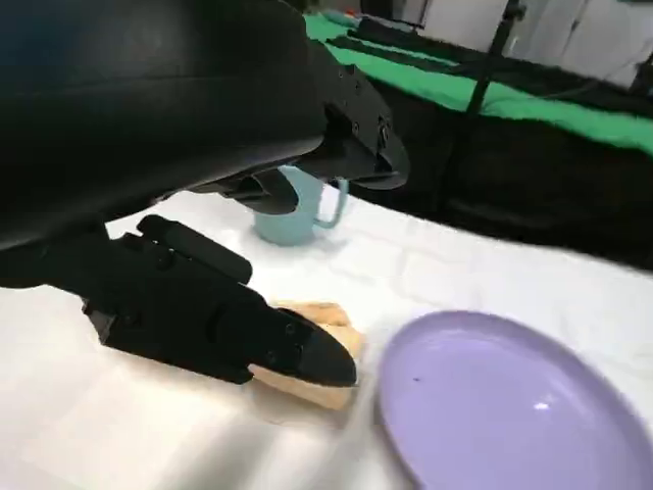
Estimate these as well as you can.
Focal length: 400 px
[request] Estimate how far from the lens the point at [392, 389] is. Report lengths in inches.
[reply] 11.7 in
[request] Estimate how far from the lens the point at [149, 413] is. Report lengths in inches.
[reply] 10.4 in
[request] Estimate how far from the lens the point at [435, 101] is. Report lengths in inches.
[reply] 32.8 in
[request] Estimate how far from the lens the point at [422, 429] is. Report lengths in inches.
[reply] 11.0 in
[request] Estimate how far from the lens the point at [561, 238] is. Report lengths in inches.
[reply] 31.9 in
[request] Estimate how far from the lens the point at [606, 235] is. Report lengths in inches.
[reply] 30.3 in
